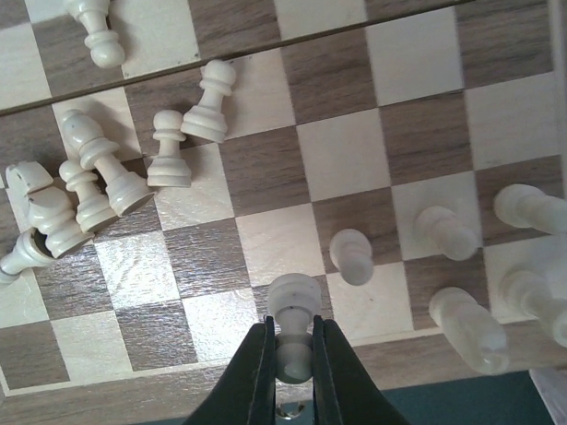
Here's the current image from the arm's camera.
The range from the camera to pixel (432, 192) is 13.5 centimetres.
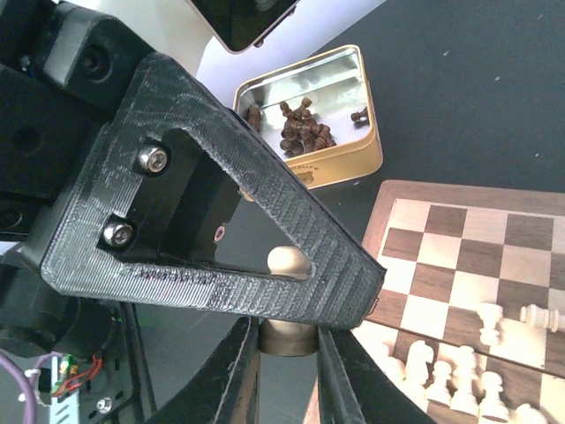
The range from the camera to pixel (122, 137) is 8.4 centimetres.
